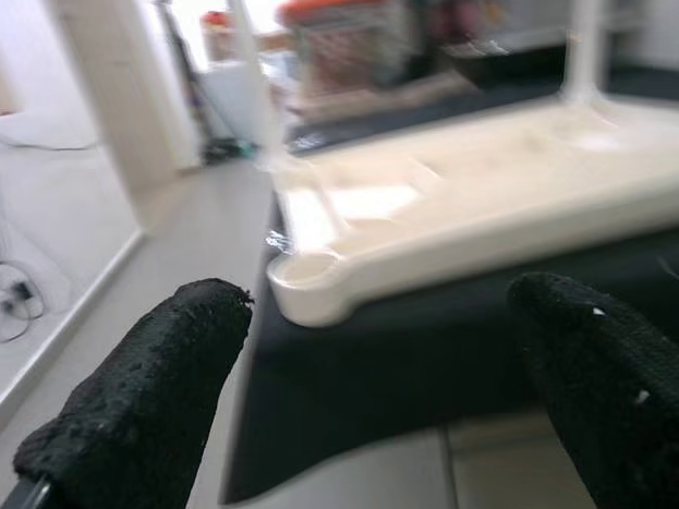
Which of the surface at (291, 288) and the surface at (298, 60) is at the front, depth-wise?
surface at (291, 288)

Pick the nearer of the surface at (132, 383) and the surface at (355, 188).
surface at (132, 383)

How much farther than the surface at (555, 395) is the surface at (626, 125) from the camera (mm)? Digits only.
451

Checking: how far is the surface at (550, 228) from my camera right now (mm)? Digits only.
301

